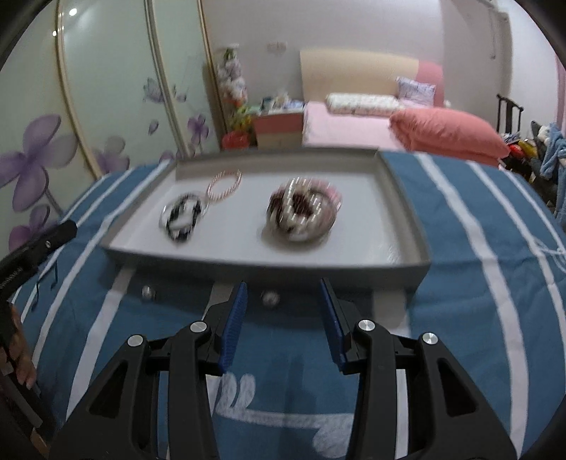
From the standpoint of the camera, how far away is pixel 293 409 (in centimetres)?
10.0

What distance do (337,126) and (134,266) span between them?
4.687 feet

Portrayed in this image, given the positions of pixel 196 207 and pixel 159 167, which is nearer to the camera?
pixel 196 207

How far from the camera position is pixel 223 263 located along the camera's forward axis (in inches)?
5.92

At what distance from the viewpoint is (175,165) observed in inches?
12.77

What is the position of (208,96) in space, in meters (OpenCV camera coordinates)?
(-0.712, -1.272, 1.727)

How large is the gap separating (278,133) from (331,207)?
1.817 meters

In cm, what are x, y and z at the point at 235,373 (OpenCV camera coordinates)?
(-3.2, 9.7, 12.2)

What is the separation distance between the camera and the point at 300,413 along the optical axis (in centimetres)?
9.8

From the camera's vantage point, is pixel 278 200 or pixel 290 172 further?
pixel 290 172

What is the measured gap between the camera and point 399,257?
0.174 m

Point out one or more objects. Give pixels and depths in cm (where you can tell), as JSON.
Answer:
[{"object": "pink bead bracelet", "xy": [225, 184]}, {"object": "shallow grey tray", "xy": [400, 219], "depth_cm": 19.4}, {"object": "black bead bracelet", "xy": [182, 216]}]

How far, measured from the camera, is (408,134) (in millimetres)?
1008

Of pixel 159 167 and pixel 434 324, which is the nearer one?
pixel 434 324

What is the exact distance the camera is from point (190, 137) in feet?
5.016

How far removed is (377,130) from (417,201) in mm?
1261

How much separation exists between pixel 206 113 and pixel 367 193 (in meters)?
1.978

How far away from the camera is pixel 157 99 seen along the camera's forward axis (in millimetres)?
1089
